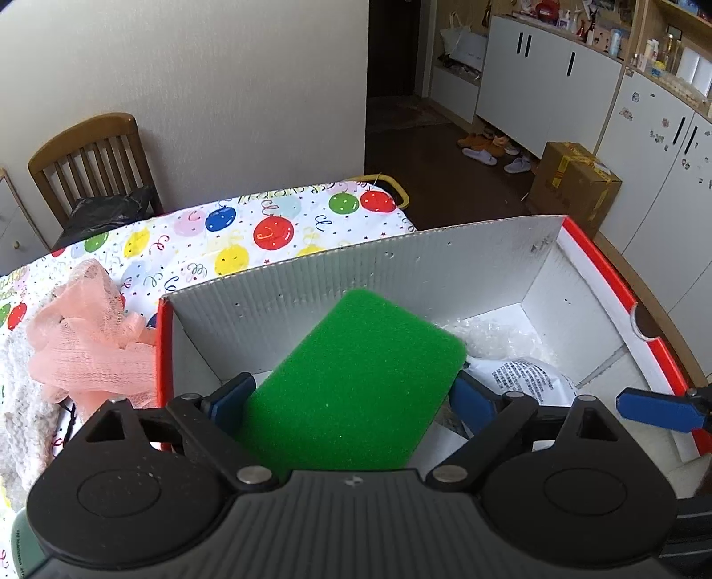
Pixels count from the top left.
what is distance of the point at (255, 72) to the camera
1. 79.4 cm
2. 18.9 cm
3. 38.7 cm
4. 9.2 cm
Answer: 1
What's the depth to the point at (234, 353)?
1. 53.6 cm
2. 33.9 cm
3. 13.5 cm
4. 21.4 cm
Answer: 4
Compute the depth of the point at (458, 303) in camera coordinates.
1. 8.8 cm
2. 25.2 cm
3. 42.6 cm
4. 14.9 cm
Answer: 2
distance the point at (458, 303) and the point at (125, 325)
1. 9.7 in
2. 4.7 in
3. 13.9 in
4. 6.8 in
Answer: 1
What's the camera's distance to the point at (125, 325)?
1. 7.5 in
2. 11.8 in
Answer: 1
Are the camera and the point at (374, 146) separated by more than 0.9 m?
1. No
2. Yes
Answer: 2
